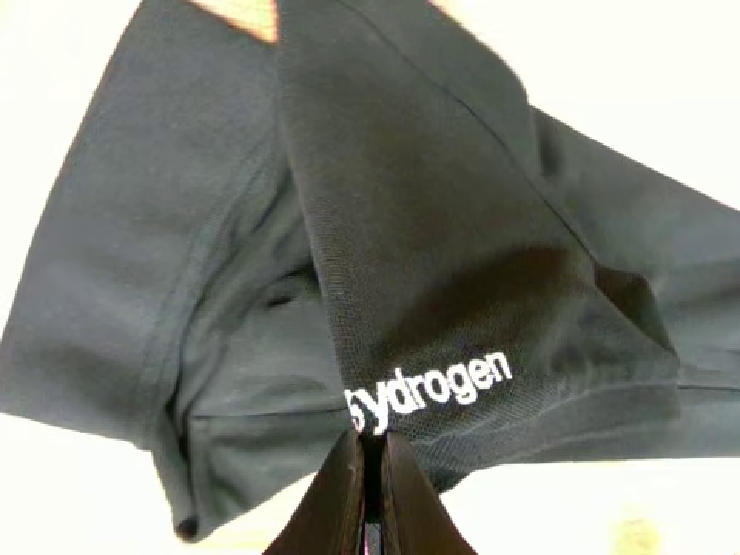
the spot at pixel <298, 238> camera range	21.6 centimetres
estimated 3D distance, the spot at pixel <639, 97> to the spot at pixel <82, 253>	27.1 centimetres
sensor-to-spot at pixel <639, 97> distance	25.1 centimetres
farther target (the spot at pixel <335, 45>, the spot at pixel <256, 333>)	The spot at pixel <256, 333>
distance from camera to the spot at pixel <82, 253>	20.3 centimetres
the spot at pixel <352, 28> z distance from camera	19.9 centimetres
